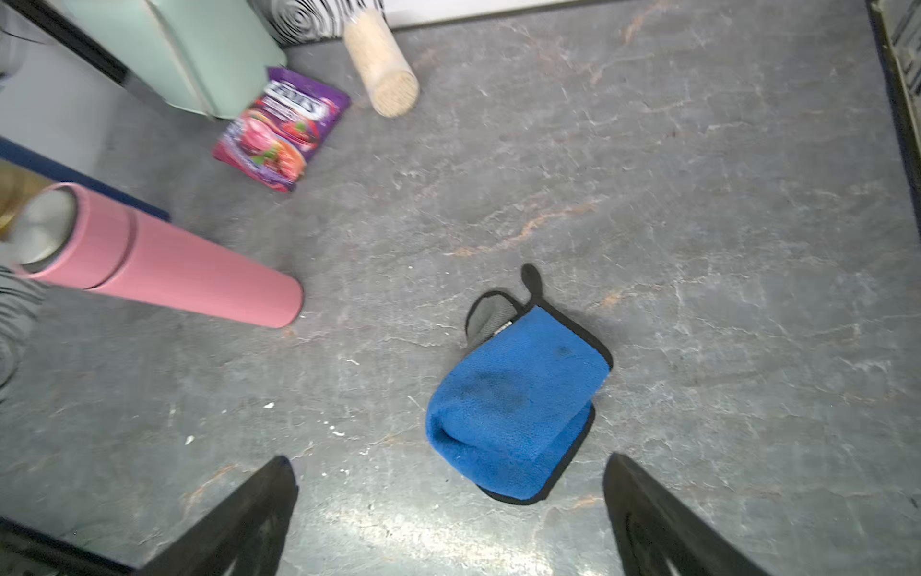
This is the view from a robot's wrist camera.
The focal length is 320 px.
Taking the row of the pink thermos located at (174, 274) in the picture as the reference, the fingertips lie below it.
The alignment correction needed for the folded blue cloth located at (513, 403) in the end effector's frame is 2.2 inches to the right and 5.2 inches down.
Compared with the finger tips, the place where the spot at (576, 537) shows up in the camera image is lower.
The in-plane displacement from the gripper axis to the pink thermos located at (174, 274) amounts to 9.1 inches to the left and 0.9 inches down.
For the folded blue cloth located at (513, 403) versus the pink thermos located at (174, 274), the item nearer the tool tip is the folded blue cloth.
